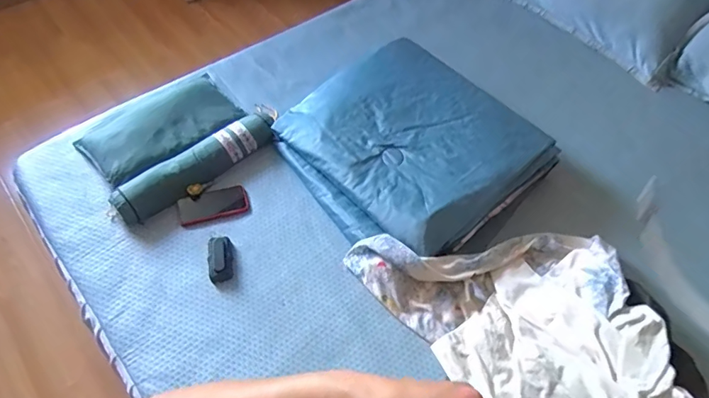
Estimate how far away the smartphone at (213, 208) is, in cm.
114.1
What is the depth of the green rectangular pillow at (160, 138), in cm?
122.4
